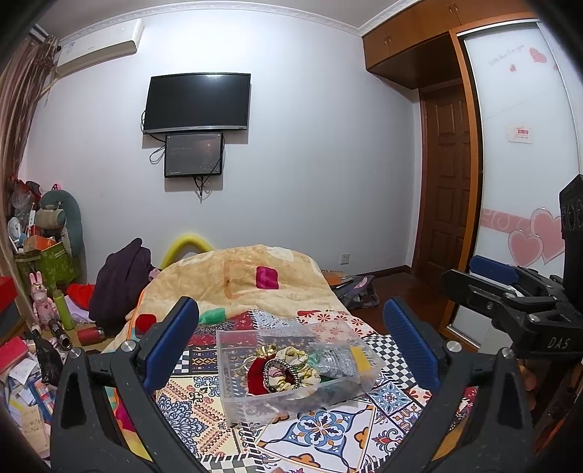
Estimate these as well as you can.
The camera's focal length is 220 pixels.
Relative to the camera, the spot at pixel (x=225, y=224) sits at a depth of 5 feet.
